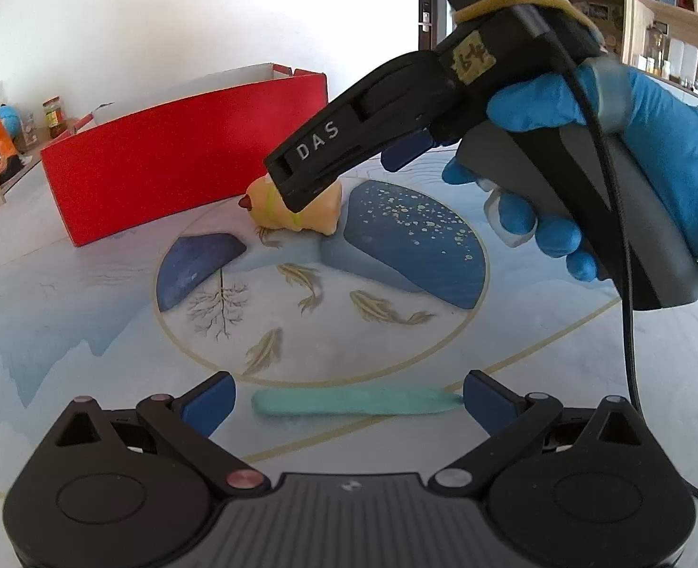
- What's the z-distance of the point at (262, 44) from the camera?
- ~96.9 centimeters.
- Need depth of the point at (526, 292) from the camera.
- ~21.2 centimeters.
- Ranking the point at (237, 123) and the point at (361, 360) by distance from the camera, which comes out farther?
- The point at (237, 123).
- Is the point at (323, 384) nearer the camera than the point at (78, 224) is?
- Yep.
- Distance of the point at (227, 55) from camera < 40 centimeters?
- Nope.
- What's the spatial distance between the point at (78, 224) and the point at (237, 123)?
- ~18.2 centimeters.
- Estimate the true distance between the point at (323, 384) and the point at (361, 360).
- ~2.3 centimeters.
